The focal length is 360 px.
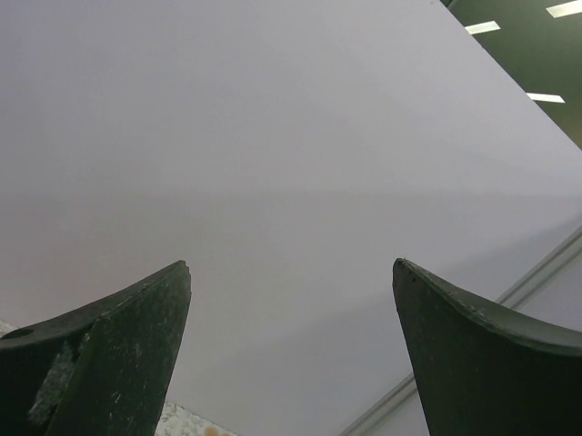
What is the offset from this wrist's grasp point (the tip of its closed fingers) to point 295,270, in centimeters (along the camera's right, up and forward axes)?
(0.3, -7.4, 53.6)

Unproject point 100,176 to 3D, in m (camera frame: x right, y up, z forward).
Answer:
(-0.334, 0.078, 0.608)

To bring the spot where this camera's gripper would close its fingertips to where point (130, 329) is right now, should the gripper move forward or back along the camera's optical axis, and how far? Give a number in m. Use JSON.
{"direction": "back", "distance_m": 0.055}

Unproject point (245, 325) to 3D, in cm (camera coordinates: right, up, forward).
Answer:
(-10.1, -21.2, 72.7)

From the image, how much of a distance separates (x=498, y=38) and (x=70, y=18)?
87.35 inches

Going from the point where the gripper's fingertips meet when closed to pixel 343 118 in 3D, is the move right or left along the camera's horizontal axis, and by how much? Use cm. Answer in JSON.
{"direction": "right", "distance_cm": 8.3}

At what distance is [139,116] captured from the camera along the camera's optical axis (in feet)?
1.890

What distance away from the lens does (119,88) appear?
1.837 feet

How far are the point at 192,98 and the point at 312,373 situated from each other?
60.7 centimetres

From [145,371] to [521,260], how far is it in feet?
2.523

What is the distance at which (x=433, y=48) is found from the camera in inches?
21.98

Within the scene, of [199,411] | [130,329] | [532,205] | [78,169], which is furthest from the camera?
[199,411]

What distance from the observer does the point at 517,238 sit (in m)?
0.678

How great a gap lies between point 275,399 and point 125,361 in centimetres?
80.1

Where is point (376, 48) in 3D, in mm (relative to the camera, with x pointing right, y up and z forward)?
(128, 272, 555)

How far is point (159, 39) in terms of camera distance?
0.539 m

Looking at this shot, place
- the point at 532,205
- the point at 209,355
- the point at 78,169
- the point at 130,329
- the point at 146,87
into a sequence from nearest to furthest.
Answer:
the point at 130,329 < the point at 146,87 < the point at 78,169 < the point at 532,205 < the point at 209,355

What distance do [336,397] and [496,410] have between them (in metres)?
0.820

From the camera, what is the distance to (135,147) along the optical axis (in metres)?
0.593

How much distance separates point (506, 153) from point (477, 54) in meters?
0.175

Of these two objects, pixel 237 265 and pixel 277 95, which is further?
pixel 237 265

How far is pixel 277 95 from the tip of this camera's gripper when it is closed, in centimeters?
48.1

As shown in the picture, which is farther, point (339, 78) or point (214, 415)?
point (214, 415)

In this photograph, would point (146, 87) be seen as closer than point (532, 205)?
Yes

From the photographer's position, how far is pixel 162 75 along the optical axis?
0.557 meters

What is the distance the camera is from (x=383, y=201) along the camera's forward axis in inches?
25.33

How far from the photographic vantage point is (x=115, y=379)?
86 millimetres
